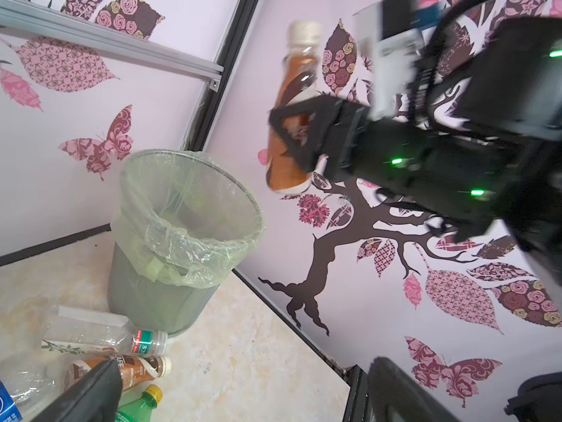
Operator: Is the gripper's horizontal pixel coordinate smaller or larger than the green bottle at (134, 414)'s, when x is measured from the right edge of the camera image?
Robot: smaller
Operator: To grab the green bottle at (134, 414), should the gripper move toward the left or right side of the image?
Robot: left
